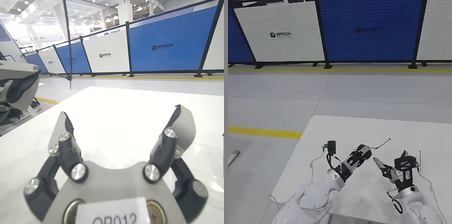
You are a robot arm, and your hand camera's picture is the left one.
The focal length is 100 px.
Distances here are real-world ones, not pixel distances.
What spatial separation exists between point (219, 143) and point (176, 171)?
23.7cm

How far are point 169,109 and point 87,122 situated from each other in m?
0.31

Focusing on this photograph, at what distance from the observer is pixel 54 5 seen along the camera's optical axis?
376.2 cm

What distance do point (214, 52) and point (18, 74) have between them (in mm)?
1919

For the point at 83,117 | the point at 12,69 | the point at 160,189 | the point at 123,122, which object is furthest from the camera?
the point at 83,117

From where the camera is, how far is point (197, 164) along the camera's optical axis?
0.606 feet

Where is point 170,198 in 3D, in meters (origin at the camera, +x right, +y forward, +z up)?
(0.031, 0.048, -0.044)

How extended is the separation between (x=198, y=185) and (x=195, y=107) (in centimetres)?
34.1

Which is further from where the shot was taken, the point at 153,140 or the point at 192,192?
the point at 153,140

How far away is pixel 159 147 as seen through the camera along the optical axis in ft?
0.23

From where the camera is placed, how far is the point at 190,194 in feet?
0.19

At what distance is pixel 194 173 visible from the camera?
0.17 meters

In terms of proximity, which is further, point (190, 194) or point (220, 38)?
point (220, 38)

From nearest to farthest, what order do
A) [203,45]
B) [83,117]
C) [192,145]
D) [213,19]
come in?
1. [192,145]
2. [83,117]
3. [213,19]
4. [203,45]

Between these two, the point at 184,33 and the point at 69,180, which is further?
the point at 184,33

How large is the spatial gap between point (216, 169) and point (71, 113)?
48.3cm

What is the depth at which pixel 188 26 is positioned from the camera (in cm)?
110.9

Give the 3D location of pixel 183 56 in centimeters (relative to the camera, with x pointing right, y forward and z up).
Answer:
(116.4, 134.1, 90.1)

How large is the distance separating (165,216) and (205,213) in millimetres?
185

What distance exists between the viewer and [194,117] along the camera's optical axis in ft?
0.88

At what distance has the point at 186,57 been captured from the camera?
51.85 inches

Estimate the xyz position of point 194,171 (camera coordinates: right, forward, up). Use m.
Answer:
(0.165, 0.177, -0.117)

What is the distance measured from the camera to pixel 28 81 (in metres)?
0.12
